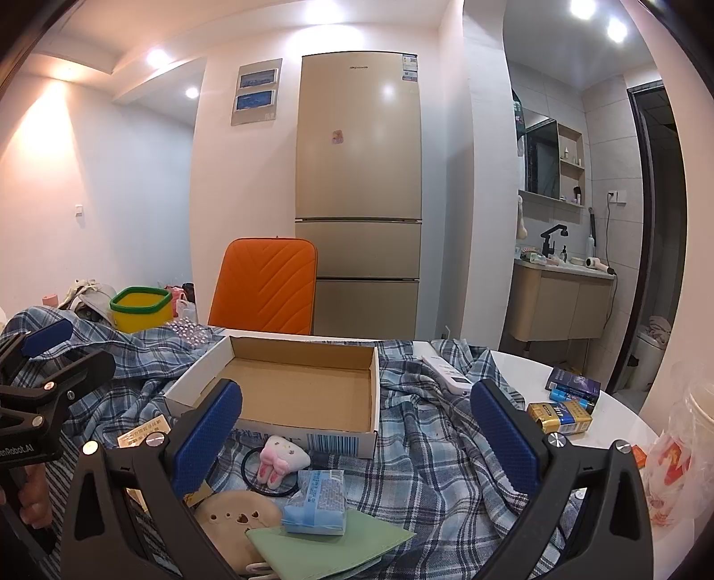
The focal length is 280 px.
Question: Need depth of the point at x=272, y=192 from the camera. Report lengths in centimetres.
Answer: Roughly 151.6 cm

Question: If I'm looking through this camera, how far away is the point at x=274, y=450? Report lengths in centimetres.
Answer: Roughly 20.9 cm

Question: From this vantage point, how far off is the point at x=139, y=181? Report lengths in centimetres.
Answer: Roughly 205.3 cm

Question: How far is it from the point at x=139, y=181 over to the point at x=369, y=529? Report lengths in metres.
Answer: Roughly 3.363 m

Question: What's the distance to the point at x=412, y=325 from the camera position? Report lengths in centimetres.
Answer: Roughly 118.1 cm

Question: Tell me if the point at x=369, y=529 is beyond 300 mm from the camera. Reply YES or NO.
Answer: NO

